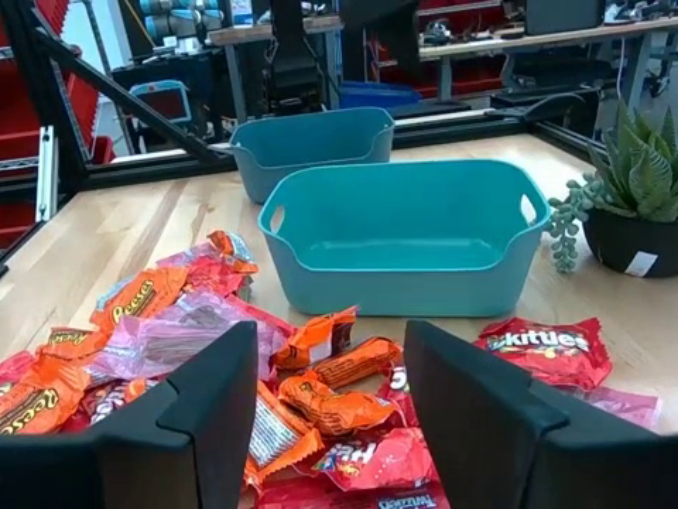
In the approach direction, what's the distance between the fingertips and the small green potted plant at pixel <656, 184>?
20.8 centimeters.

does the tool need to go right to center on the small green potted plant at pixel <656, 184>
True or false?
True.

